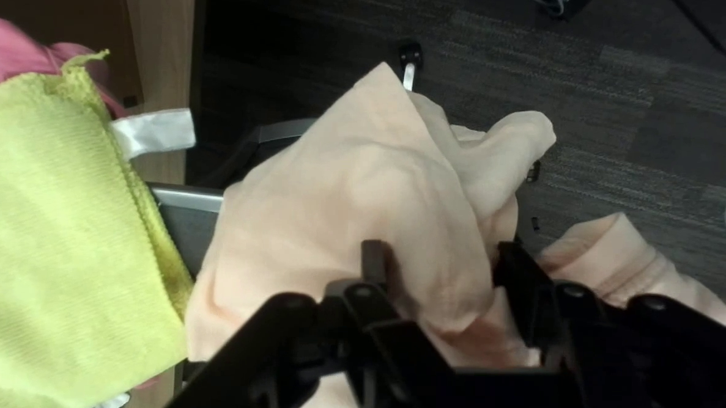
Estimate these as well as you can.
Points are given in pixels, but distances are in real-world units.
Between pixel x=637, y=353 and pixel x=481, y=284, how far is it?
Answer:
about 2.0 in
At what distance from the camera does pixel x=481, y=284 appear?
Answer:
about 6.0 in
From this vantage point, how far off is pixel x=637, y=353?
Answer:
about 4.5 in
Q: distance between pixel x=296, y=124 and pixel x=697, y=218?
Answer:
about 43.5 in
What is the depth value of pixel x=536, y=168?
Answer:
about 46.7 in
